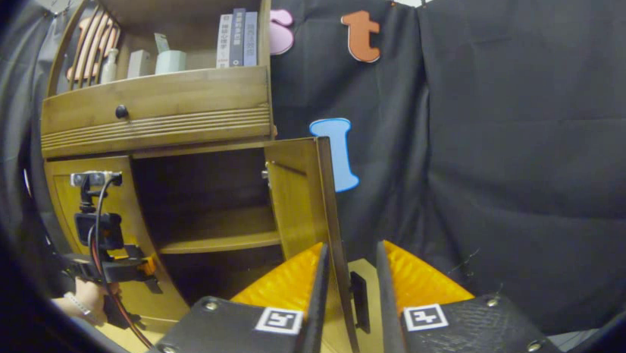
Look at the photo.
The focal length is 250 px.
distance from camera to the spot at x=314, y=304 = 8.9 cm.
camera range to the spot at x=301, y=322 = 7.3 cm.
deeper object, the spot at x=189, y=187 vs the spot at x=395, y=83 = The spot at x=395, y=83.
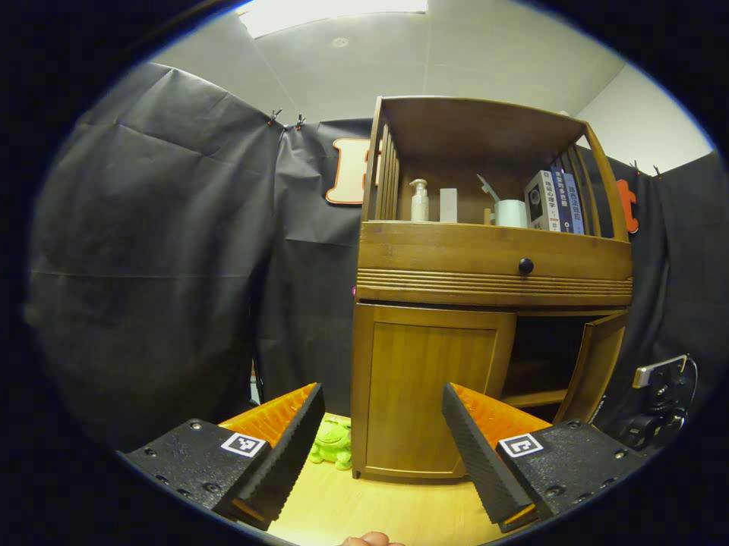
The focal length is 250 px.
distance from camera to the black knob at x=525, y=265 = 31.3 cm.
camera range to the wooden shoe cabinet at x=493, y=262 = 33.3 cm.
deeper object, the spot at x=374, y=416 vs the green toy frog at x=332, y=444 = The green toy frog at x=332, y=444.
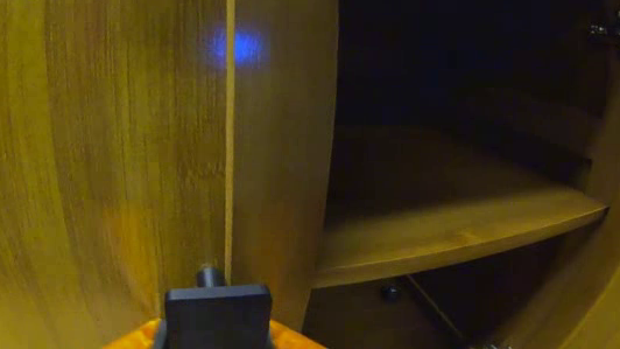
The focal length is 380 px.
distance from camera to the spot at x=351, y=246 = 15.8 cm.
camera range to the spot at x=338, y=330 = 41.8 cm.
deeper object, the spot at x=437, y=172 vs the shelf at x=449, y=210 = The spot at x=437, y=172.
